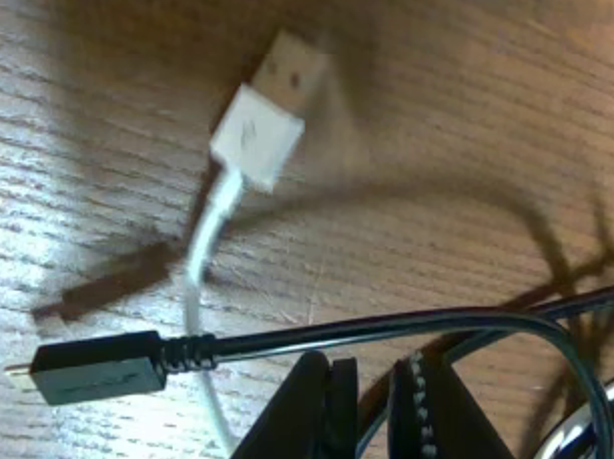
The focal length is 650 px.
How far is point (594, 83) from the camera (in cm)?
14.6
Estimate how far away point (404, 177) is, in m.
0.138
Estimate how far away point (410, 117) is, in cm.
13.5
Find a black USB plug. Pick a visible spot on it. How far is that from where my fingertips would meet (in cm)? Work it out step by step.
Where the fingertips would meet: at (367, 389), depth ≈ 9.5 cm
Black USB plug: at (109, 367), depth ≈ 12.0 cm
Forward = object depth - fingertip depth = 12.0 - 9.5 = 2.5 cm
Right of the fingertips ≈ -4.8 cm
Down from the fingertips ≈ 0.5 cm
Straight-line distance = sqrt(forward^2 + right^2 + down^2) = sqrt(2.5^2 + (-4.8)^2 + 0.5^2) = 5.4 cm
